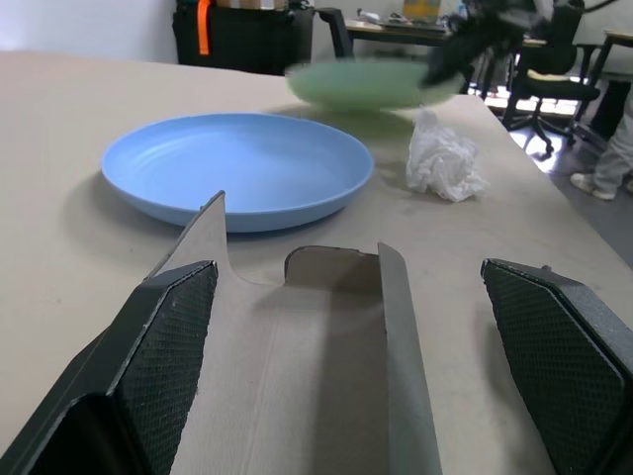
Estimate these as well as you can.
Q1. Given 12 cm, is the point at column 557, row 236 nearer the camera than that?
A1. no

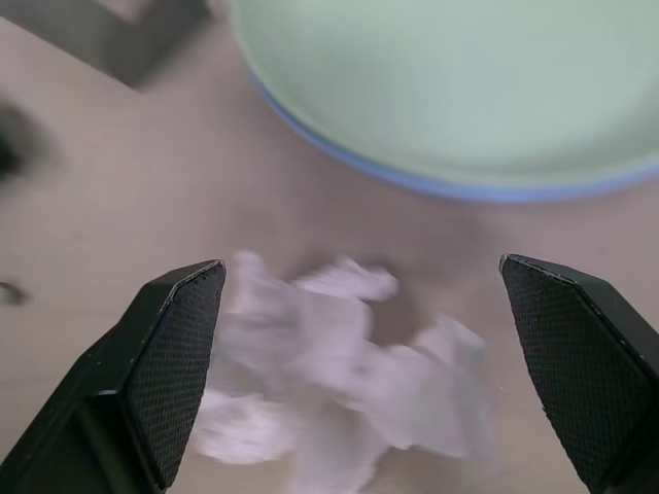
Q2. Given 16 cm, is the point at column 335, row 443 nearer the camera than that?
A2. yes

